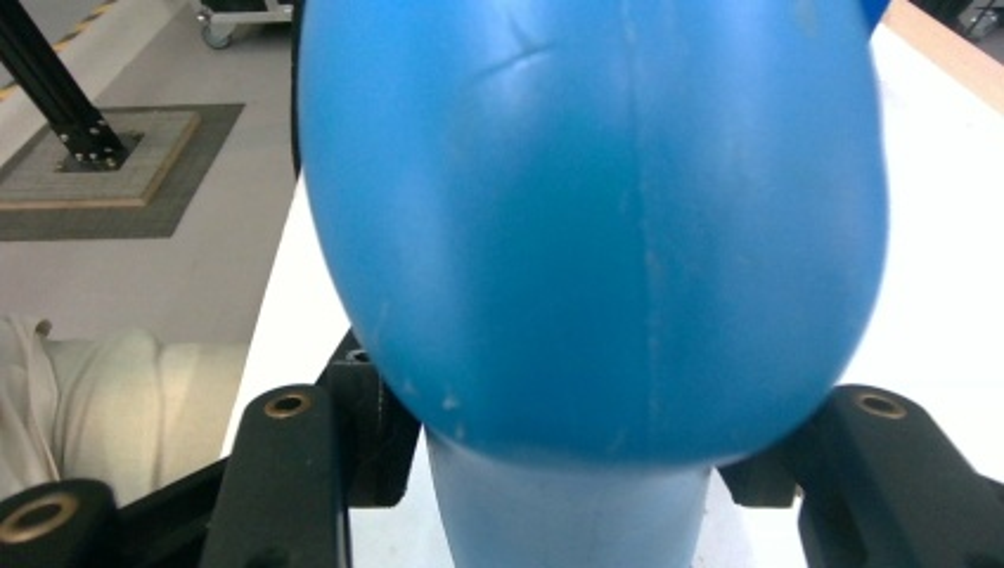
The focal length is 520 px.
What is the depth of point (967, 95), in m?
0.402
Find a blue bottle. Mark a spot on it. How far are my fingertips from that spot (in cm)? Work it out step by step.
Where the fingertips would meet: at (541, 313), depth ≈ 11.2 cm
Blue bottle: at (593, 223), depth ≈ 4.6 cm
Ahead = object depth - fingertip depth = 4.6 - 11.2 = -6.6 cm
Right of the fingertips ≈ -0.1 cm
Down from the fingertips ≈ -1.2 cm
Straight-line distance = sqrt(ahead^2 + right^2 + down^2) = sqrt((-6.6)^2 + (-0.1)^2 + (-1.2)^2) = 6.7 cm
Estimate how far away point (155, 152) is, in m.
1.476
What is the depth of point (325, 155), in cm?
5.3
